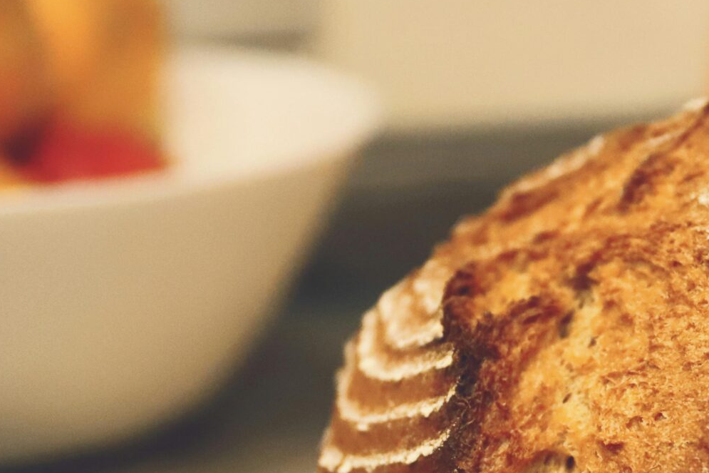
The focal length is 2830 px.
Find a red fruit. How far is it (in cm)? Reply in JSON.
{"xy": [89, 153], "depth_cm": 80.4}
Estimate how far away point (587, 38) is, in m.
1.01
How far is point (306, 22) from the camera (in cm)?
98.8
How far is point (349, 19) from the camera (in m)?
0.99
